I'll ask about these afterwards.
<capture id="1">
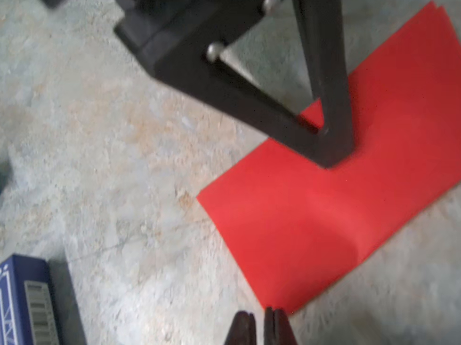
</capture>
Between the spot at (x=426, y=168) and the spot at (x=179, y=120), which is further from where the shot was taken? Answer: The spot at (x=179, y=120)
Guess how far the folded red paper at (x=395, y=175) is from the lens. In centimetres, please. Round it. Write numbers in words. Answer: Twelve centimetres
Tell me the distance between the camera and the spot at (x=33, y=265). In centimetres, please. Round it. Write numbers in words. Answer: Sixteen centimetres
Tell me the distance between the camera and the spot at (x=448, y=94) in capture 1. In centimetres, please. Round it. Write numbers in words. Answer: Twelve centimetres
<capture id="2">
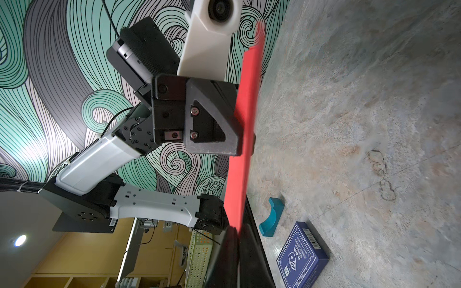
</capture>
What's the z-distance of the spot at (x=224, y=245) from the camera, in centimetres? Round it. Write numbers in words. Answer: Eight centimetres
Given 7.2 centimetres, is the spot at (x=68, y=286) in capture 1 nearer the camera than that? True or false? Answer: False
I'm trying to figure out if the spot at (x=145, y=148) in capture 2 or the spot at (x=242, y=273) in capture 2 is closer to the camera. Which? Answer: The spot at (x=242, y=273) in capture 2
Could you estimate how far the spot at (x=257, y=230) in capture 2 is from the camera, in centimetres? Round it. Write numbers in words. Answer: Forty-two centimetres
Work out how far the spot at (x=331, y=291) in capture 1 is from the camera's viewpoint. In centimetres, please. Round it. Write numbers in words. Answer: Eleven centimetres
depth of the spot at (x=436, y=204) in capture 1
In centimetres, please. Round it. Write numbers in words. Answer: Eleven centimetres
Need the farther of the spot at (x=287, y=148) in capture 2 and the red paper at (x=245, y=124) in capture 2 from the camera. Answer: The spot at (x=287, y=148) in capture 2
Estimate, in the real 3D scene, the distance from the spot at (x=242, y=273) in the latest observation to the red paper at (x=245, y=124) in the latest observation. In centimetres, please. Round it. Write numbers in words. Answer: Seven centimetres
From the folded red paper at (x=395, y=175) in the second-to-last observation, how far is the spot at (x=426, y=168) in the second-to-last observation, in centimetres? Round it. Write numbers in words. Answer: One centimetre
